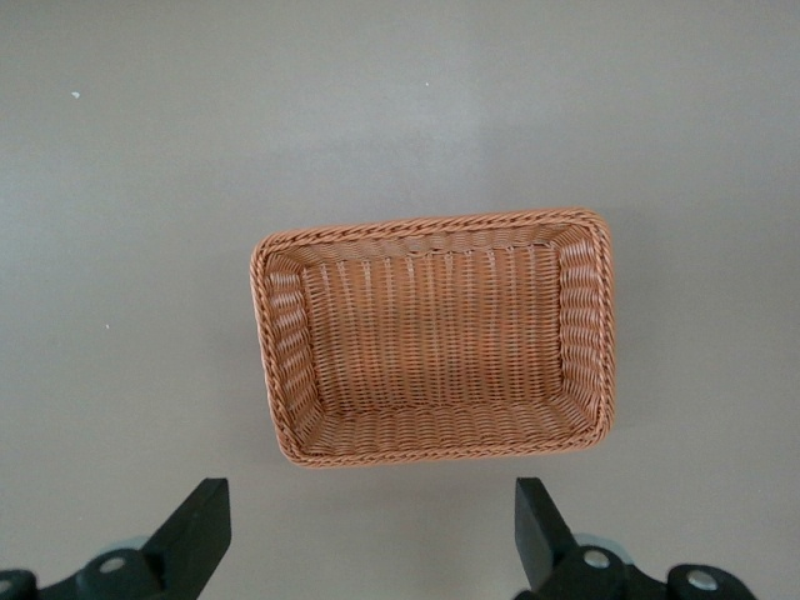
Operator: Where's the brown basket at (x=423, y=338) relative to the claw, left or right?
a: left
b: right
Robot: b
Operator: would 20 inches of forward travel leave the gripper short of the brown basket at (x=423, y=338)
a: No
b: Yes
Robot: a
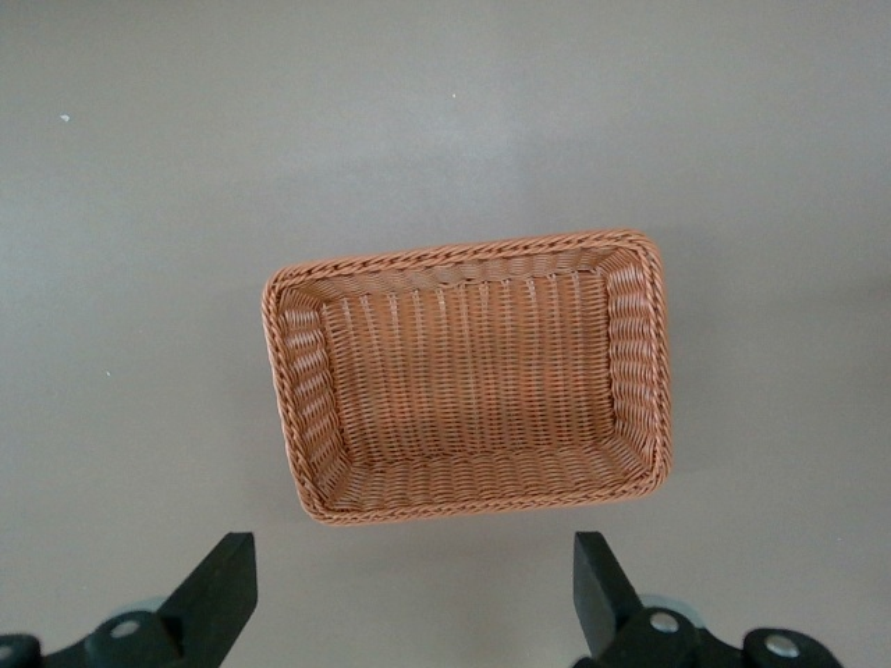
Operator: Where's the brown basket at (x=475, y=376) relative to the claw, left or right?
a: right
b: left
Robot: a
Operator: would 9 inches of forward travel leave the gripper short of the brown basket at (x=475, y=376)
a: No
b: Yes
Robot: b
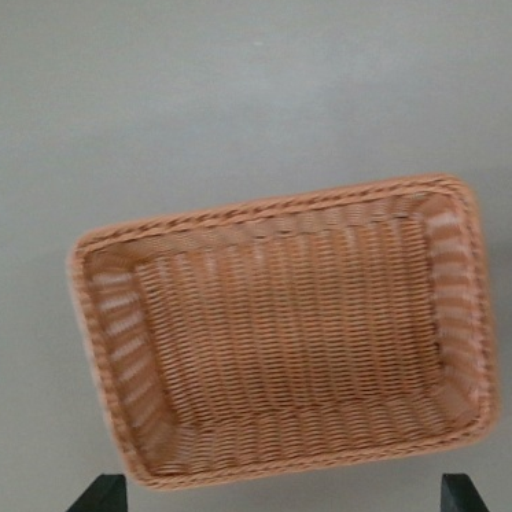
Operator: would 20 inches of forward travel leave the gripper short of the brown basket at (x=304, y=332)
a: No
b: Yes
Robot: a
